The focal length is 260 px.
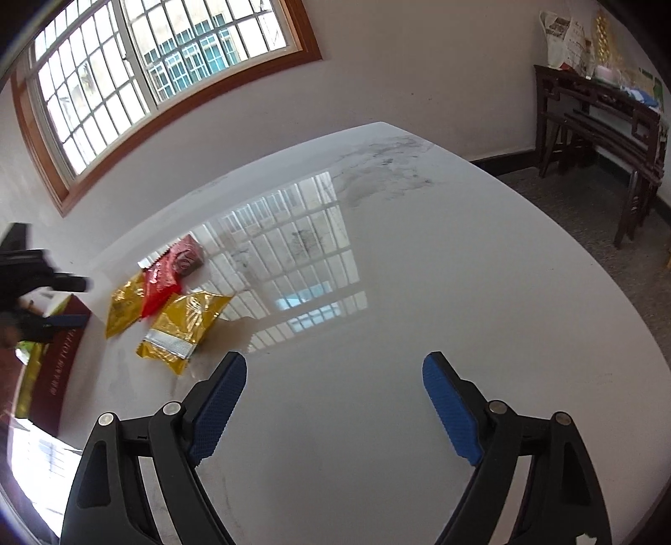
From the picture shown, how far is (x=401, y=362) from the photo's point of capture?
5.14 inches

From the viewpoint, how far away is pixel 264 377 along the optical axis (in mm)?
145

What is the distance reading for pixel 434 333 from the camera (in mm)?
137

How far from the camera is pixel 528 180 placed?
48.59 inches

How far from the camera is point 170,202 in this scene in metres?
0.98

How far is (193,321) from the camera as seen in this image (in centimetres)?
16.6

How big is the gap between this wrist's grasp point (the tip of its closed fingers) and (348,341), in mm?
22

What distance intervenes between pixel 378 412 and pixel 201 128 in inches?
45.62

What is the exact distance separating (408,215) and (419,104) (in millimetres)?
1160

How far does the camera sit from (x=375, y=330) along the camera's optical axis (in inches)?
5.87

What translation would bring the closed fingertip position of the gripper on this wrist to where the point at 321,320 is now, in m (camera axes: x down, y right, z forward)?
(-0.014, -0.009, 0.035)

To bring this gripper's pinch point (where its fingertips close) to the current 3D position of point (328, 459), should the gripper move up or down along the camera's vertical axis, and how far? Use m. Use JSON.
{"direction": "down", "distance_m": 0.048}

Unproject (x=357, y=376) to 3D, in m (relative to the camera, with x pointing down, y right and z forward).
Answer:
(0.049, 0.012, 0.132)

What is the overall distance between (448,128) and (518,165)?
0.70 meters

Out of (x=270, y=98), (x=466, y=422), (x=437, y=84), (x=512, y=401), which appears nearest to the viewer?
(x=466, y=422)

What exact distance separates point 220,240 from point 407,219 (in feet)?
0.69

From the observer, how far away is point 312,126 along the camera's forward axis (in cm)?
96.2

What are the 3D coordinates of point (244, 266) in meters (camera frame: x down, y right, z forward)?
(-0.017, -0.083, 0.229)

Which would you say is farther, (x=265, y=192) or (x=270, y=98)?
(x=270, y=98)

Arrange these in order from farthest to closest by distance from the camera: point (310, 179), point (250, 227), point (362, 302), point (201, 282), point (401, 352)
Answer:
point (310, 179)
point (250, 227)
point (201, 282)
point (362, 302)
point (401, 352)

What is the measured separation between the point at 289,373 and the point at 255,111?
1.08 meters

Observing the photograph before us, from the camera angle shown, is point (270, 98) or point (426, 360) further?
point (270, 98)

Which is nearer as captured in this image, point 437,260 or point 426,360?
point 426,360

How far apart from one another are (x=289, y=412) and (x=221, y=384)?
0.06m

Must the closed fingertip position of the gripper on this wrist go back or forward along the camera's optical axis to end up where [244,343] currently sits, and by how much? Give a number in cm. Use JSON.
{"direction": "forward", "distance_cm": 3.8}

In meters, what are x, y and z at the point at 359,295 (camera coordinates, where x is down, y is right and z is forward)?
(0.007, 0.017, 0.171)

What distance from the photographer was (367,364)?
0.445 ft
